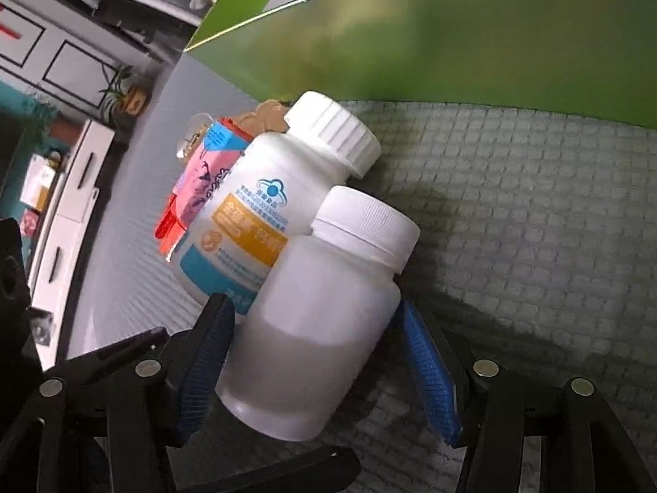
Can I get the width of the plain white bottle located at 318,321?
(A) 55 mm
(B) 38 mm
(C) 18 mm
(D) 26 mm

(B)

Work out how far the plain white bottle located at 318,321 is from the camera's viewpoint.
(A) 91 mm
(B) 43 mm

(A)

